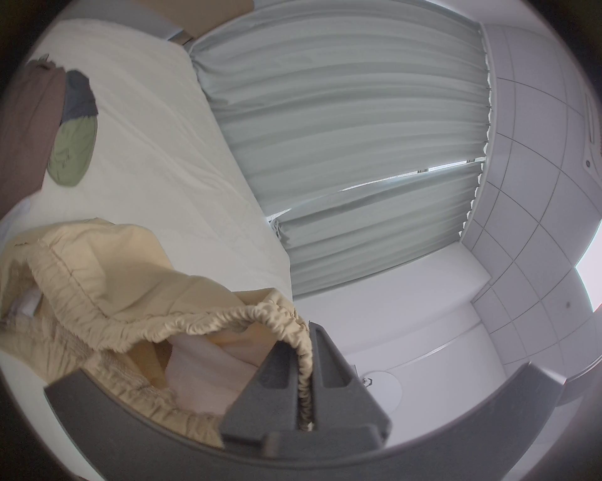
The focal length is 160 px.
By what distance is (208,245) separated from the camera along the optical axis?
0.513 m

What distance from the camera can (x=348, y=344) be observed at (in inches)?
68.46

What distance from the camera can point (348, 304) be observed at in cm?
200.0

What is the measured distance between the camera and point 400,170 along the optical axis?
3.941ft

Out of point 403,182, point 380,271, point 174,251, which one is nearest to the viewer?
point 174,251

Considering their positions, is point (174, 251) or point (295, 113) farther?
point (295, 113)

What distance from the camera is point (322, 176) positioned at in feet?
3.906

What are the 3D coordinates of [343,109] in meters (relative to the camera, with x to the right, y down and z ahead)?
(0.284, -0.873, 0.873)

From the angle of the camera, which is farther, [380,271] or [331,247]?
[380,271]

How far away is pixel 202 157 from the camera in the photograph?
0.598 metres

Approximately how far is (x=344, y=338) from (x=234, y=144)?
226.6 centimetres

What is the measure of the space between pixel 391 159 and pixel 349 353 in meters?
2.370

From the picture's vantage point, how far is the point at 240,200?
0.918 m

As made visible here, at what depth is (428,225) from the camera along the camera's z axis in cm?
164.1

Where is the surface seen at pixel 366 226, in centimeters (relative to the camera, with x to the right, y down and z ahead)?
(64.8, -14.6, 153.4)

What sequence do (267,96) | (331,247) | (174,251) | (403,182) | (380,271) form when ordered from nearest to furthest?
(174,251)
(267,96)
(403,182)
(331,247)
(380,271)

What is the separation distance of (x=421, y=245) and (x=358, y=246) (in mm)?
971

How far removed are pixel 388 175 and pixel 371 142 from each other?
0.340 m

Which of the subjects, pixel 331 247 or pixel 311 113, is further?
pixel 331 247

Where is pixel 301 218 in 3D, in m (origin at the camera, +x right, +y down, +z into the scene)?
(0.002, -0.205, 1.466)

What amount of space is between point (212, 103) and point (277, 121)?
437 millimetres

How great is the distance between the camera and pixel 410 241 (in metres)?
1.765

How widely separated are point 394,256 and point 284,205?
1.523 m
